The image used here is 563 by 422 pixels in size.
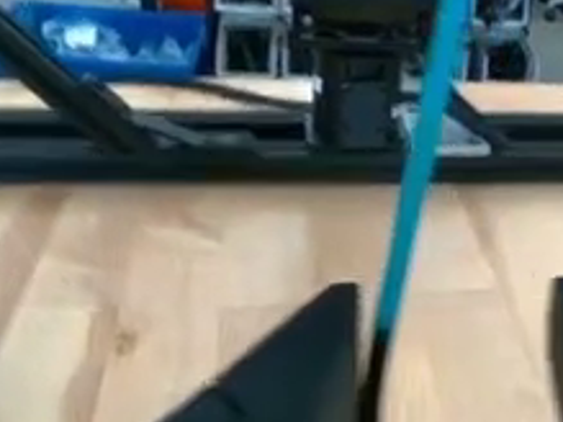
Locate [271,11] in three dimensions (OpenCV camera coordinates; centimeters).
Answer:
(-2.1, -49.8, 206.6)

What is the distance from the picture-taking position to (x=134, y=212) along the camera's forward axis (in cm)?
48.5

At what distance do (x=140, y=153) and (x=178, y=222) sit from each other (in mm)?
61

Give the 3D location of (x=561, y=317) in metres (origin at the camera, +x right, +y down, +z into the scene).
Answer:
(0.034, 0.013, 0.098)

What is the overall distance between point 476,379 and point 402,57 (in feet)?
0.712

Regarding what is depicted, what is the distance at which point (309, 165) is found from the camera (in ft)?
1.679

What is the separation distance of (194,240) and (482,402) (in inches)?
7.31

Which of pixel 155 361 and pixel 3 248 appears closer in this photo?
pixel 155 361

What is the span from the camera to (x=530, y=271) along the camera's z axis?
1.406ft

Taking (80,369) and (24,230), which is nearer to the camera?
(80,369)

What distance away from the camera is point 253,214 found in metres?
0.482

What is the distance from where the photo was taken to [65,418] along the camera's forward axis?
0.338 m

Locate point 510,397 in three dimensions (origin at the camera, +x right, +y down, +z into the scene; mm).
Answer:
(96, 78, 344)

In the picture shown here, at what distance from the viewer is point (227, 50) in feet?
7.711

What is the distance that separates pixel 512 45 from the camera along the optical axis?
210.2 centimetres

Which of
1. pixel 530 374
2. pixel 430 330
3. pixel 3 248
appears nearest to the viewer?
pixel 530 374

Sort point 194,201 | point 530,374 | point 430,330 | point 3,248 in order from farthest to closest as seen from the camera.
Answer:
1. point 194,201
2. point 3,248
3. point 430,330
4. point 530,374

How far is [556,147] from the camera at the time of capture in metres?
0.525

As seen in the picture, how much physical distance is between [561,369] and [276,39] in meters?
2.132

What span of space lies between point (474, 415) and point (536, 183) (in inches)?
8.86

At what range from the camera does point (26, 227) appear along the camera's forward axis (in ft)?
1.544

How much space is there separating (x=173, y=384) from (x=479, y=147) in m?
0.258
